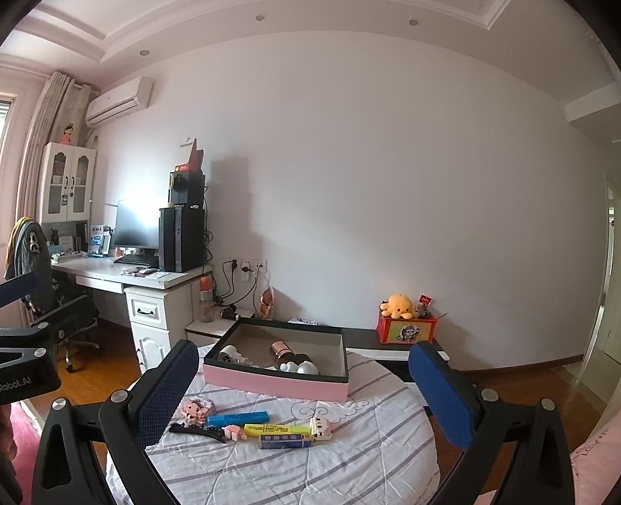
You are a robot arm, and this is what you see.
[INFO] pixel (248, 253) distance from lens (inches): 61
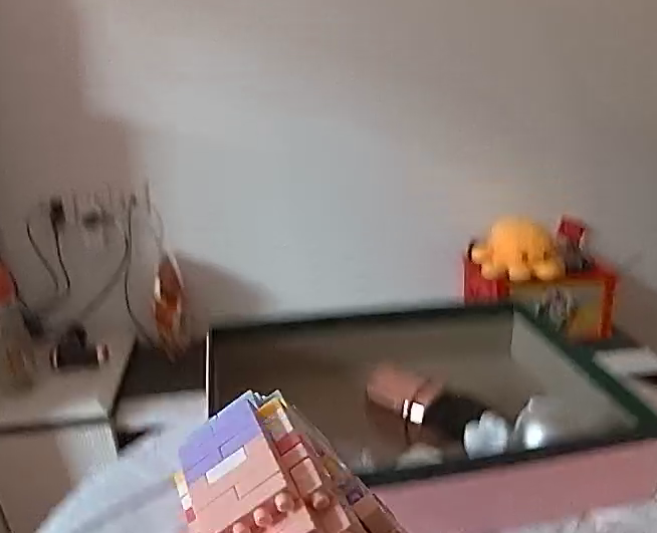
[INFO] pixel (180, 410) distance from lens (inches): 44
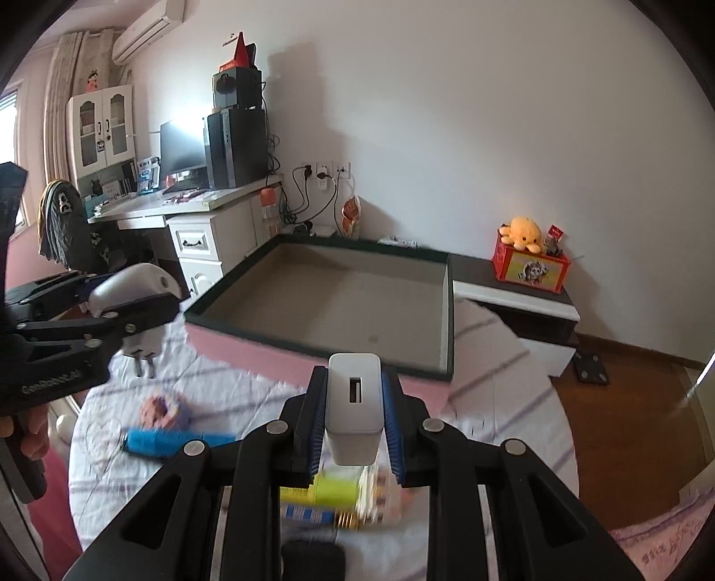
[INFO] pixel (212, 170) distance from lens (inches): 39
